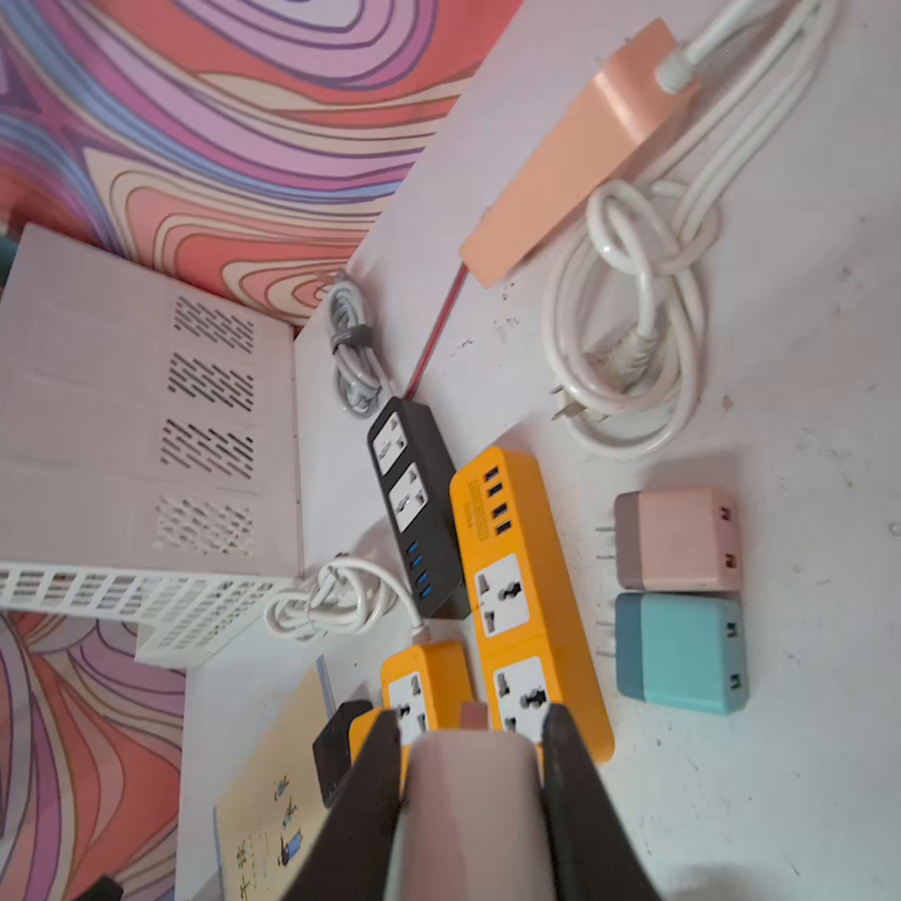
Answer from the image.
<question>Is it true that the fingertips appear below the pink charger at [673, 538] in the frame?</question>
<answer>Yep.</answer>
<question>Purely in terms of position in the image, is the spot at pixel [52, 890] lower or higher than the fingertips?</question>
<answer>Lower.</answer>
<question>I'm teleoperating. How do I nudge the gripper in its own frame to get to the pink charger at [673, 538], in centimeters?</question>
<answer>8.6 centimeters to the right; 4.3 centimeters down; 11.9 centimeters forward.</answer>
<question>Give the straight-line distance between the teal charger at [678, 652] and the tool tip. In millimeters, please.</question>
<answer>145 millimeters.</answer>
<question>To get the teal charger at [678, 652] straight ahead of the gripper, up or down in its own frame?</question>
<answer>Down.</answer>
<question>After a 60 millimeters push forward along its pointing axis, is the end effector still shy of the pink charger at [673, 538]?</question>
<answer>Yep.</answer>
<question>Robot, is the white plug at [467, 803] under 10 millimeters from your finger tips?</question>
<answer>Nope.</answer>
